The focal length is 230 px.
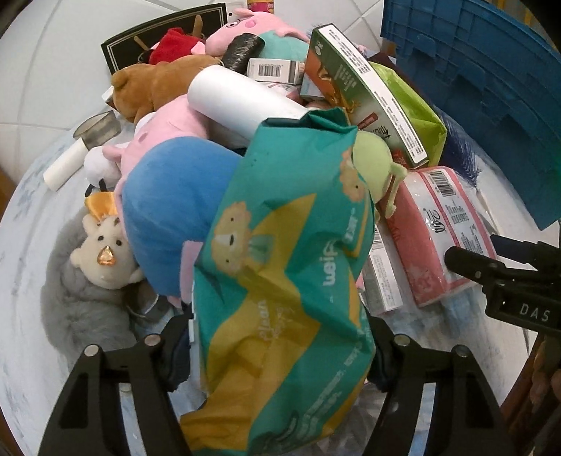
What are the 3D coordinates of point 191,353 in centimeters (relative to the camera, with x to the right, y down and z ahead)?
(-3.5, 4.9, 7.4)

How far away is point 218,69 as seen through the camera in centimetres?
14.3

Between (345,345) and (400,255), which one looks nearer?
(345,345)

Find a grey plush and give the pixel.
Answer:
[81,300]

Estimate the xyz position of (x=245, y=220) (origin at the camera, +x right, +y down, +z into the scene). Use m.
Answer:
(-0.011, -0.003, 0.074)

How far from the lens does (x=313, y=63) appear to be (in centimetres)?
17.8

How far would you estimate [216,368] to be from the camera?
72mm

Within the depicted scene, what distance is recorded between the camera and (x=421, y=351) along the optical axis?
0.063 m

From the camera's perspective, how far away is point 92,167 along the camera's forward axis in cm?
18.3

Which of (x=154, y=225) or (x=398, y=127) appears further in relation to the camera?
(x=398, y=127)

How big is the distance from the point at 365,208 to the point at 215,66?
0.538ft

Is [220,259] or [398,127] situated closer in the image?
[220,259]

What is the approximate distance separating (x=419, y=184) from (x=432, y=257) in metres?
0.064

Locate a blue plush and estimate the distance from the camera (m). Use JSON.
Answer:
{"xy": [173, 204], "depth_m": 0.107}

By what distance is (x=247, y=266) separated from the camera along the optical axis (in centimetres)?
7.1

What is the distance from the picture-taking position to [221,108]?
146 millimetres

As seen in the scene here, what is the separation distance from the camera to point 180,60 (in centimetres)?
23.0

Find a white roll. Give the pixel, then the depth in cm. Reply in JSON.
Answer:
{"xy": [239, 101], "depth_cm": 14.1}

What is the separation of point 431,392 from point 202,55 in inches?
18.37

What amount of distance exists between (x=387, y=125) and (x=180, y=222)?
162mm
